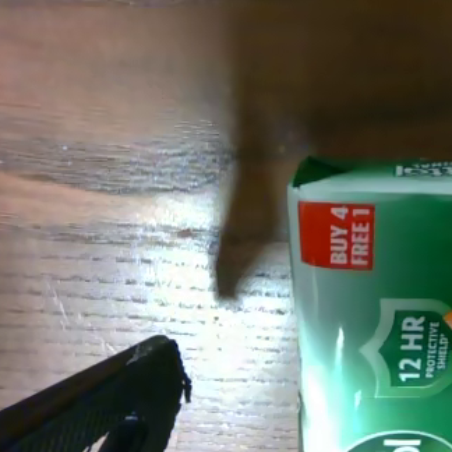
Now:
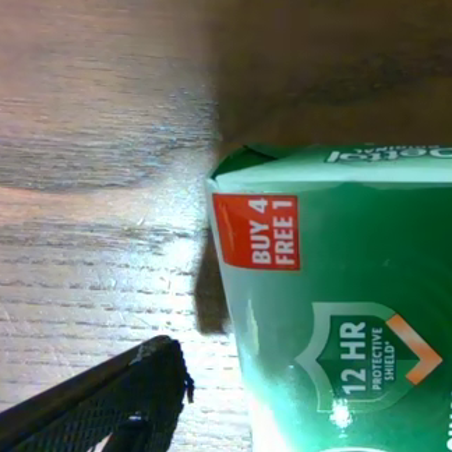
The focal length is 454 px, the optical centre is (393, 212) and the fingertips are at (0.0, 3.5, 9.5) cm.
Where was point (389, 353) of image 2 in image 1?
[442, 345]
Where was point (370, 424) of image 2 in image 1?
[420, 409]
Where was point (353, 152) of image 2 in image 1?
[413, 167]
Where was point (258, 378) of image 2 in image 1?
[321, 367]
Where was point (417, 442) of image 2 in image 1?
out of view
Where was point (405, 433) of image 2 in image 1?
[450, 417]
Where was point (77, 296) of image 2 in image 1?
[132, 291]
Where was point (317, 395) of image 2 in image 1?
[376, 382]
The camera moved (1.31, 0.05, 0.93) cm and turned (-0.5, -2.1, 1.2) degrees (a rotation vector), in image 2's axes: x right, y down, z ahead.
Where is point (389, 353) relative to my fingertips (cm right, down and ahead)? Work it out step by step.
Same point in image 1: (442, 345)
Lens distortion: small
Corrected for the turn = (442, 345) rotated by (0.5, 2.1, -1.2) degrees = (462, 340)
Shift in x = 462 - 389 = 73 px
Pixels from centre = 462 - 393 = 69 px
Depth = (focal length * move right - pixels from centre * move ahead) / shift = (454 * 1.31 - 69 * 0.93) / 73 = (594.74 - 64.17) / 73 = 530.57 / 73 = 7.3 cm
Right of the camera = (x - centre x) * depth / focal length = (389 - 393) * 7.3 / 454 = -0.1 cm
Down from the camera = (y - centre y) * depth / focal length = (353 - 212) * 7.3 / 454 = 2.3 cm
From the fingertips = (right, down, depth) - fingertips = (-0.1, 2.3, 7.3) - (0.0, 3.5, 9.5) = (-0.1, -1.2, -2.2) cm
Between the fingers? no
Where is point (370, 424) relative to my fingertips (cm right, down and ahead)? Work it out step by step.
Same point in image 1: (420, 409)
Lens distortion: small
Corrected for the turn = (420, 409) rotated by (0.5, 2.1, -1.2) degrees = (441, 404)
Shift in x = 441 - 370 = 71 px
Pixels from centre = 441 - 393 = 48 px
Depth = (focal length * move right - pixels from centre * move ahead) / shift = (454 * 1.31 - 48 * 0.93) / 71 = (594.74 - 44.64) / 71 = 550.1 / 71 = 7.7 cm
Right of the camera = (x - centre x) * depth / focal length = (370 - 393) * 7.7 / 454 = -0.4 cm
Down from the camera = (y - centre y) * depth / focal length = (424 - 212) * 7.7 / 454 = 3.6 cm
From the fingertips = (right, down, depth) - fingertips = (-0.4, 3.6, 7.7) - (0.0, 3.5, 9.5) = (-0.4, 0.1, -1.8) cm
Between the fingers? yes
